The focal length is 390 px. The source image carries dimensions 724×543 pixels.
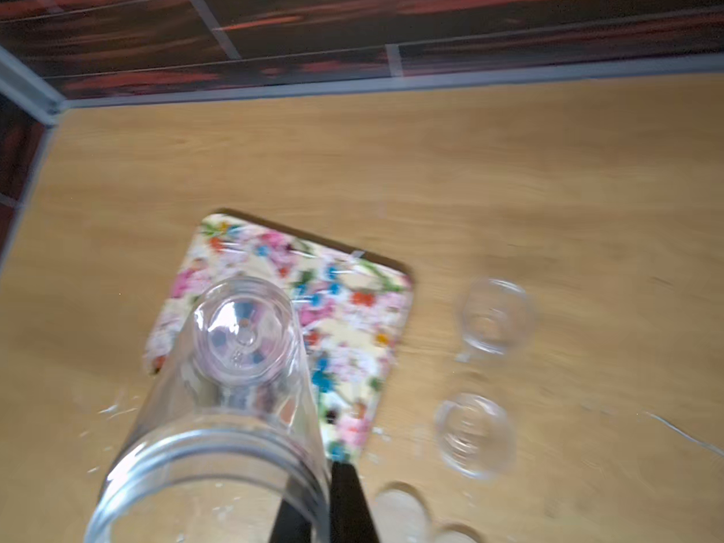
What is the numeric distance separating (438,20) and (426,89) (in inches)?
3.10

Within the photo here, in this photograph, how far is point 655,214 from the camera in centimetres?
41.8

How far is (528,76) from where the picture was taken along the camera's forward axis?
1.592ft

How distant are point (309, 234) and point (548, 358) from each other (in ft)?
0.935

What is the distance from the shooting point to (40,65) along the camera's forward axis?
0.612m

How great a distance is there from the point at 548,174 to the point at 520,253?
0.089 m

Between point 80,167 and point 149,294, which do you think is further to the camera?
point 80,167

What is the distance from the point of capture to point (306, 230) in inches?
19.25

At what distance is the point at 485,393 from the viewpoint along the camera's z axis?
0.401m

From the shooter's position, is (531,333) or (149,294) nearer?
(531,333)

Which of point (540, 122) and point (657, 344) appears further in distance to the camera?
point (540, 122)

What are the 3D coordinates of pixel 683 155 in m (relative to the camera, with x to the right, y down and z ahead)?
(0.312, -0.107, 0.428)

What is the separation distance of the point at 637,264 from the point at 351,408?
307 mm

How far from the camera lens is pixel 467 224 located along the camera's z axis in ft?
1.479

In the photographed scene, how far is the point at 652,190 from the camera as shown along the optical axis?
425 mm

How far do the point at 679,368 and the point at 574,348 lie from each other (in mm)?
79

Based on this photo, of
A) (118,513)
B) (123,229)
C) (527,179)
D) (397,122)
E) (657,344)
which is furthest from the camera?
(123,229)

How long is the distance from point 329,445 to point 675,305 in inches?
13.65

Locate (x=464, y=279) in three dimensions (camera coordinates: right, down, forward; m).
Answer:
(0.106, 0.008, 0.435)

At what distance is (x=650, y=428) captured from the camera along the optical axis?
0.372 m

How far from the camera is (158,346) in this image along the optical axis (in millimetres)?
480

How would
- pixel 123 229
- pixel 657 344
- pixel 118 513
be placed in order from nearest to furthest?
pixel 118 513 < pixel 657 344 < pixel 123 229

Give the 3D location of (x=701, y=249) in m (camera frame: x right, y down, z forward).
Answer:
(0.308, -0.019, 0.403)
